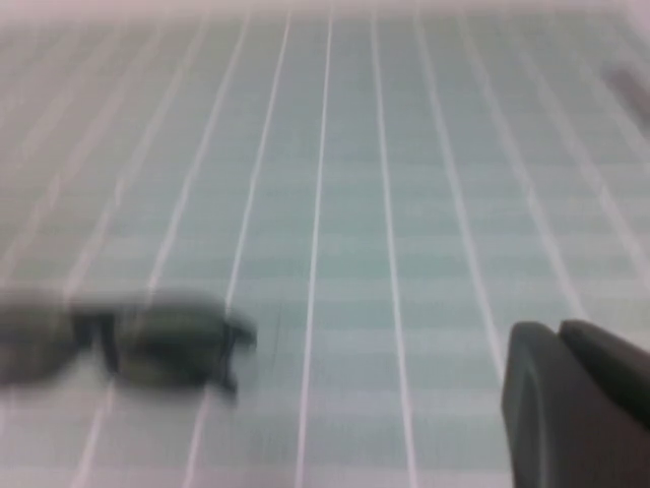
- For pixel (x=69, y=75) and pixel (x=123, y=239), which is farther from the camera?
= pixel (x=69, y=75)
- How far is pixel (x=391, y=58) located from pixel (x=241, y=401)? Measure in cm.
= 42.4
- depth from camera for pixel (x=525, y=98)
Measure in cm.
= 53.5
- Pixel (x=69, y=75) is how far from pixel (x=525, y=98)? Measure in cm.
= 42.6
